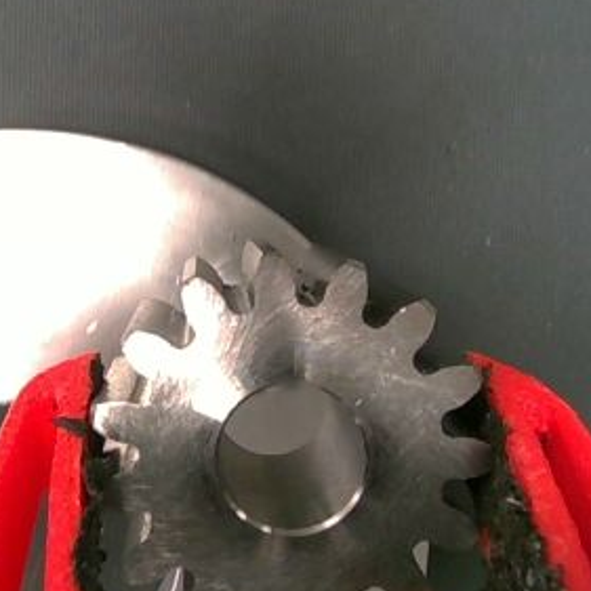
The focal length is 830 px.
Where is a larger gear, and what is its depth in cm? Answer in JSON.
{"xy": [306, 520], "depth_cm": 8.3}
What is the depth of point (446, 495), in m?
0.084
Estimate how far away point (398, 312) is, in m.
0.084
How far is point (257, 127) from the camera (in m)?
0.144
